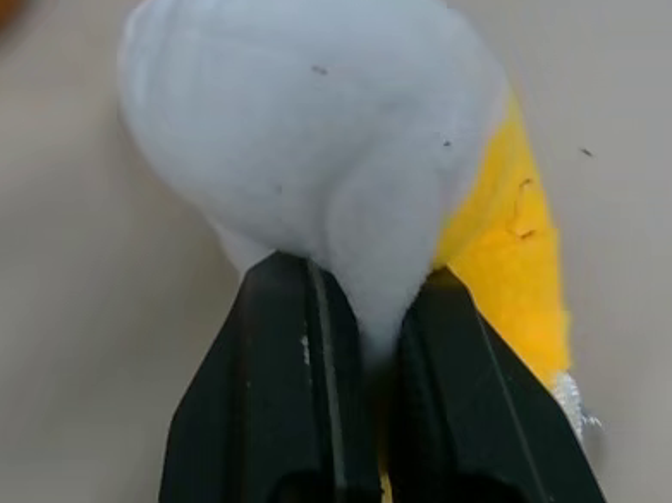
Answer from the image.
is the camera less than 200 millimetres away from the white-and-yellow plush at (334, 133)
yes

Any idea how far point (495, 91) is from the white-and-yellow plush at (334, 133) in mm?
24 millimetres

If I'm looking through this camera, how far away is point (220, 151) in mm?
86 millimetres

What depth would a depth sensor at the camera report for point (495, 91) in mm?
90 millimetres

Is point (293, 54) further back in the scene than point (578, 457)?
yes

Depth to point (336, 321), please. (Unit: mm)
69 millimetres

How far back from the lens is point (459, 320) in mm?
71 millimetres

